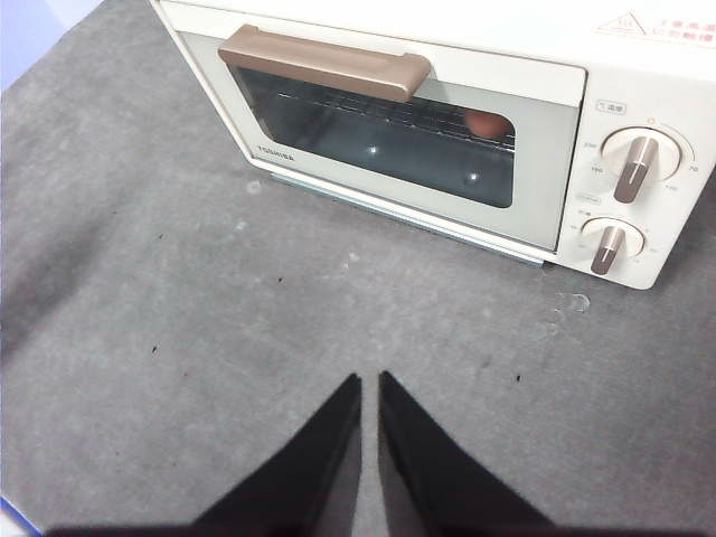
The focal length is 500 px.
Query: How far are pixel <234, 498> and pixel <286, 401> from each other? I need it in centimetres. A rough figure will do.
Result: 33cm.
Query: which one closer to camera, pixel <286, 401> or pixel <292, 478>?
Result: Pixel <292, 478>.
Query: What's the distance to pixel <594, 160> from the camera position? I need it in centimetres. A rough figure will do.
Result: 27cm.
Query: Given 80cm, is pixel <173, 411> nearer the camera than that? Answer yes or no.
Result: Yes.
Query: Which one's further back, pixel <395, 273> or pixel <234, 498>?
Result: Pixel <395, 273>.
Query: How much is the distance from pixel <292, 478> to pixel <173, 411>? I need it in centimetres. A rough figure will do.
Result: 37cm.
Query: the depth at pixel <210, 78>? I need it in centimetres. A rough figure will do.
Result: 42cm.
